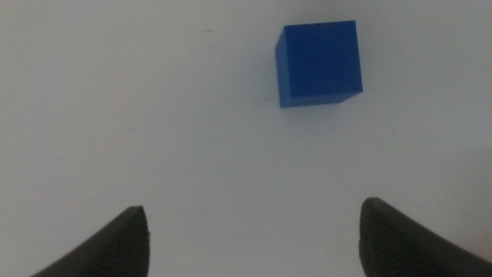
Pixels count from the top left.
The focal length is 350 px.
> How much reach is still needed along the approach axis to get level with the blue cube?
~14.6 cm.
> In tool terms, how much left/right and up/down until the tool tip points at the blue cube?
Right: 4.5 cm, then up: 4.3 cm.
